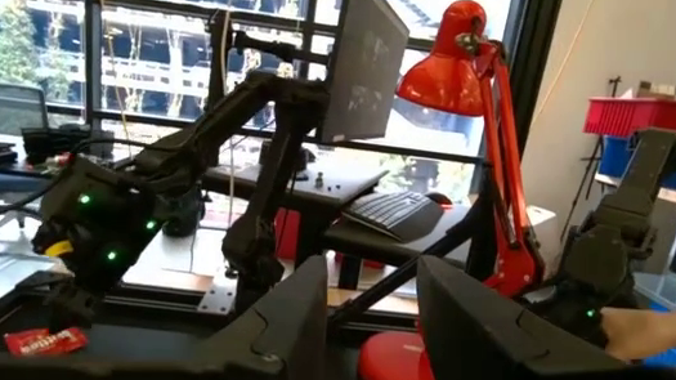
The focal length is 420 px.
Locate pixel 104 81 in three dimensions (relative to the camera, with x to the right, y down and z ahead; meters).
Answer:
(-1.761, -0.817, 3.086)

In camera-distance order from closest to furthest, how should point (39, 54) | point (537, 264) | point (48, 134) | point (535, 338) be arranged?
point (535, 338), point (537, 264), point (48, 134), point (39, 54)

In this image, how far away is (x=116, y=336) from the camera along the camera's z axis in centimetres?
57.7

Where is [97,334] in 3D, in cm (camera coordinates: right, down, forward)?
(-34.8, 20.8, 57.7)

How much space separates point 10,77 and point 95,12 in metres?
0.79

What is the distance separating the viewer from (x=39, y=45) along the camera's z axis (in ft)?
9.67

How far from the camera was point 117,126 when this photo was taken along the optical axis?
316.2cm

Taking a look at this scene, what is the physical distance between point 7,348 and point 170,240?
2545 mm

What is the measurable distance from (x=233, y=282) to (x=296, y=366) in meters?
0.73

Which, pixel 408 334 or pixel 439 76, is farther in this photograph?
pixel 408 334

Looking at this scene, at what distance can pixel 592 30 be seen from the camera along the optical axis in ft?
9.89

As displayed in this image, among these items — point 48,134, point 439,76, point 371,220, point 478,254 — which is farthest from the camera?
point 48,134

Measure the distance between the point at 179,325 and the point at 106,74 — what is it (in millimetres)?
3065

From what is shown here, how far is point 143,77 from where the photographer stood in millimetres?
3127

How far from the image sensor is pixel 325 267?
0.312ft

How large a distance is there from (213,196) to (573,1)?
2.99 m

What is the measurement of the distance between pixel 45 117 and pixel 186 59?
1.09 meters

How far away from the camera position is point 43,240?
1.465 feet

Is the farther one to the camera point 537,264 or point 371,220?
point 371,220

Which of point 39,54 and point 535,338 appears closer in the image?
point 535,338

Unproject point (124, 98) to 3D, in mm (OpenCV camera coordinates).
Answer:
(-1637, -700, 3134)

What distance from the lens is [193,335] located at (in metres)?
0.61

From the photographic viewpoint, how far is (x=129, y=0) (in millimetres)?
3001
